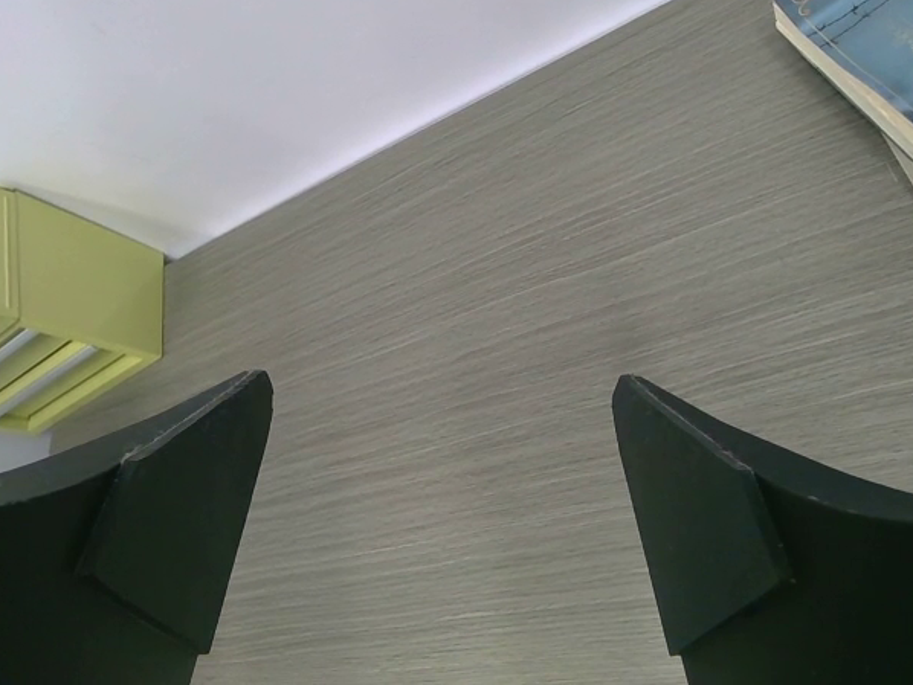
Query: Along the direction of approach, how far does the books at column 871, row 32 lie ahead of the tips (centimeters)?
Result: 25.8 centimeters
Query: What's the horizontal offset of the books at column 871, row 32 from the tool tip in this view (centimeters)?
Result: 24.0 centimeters to the right
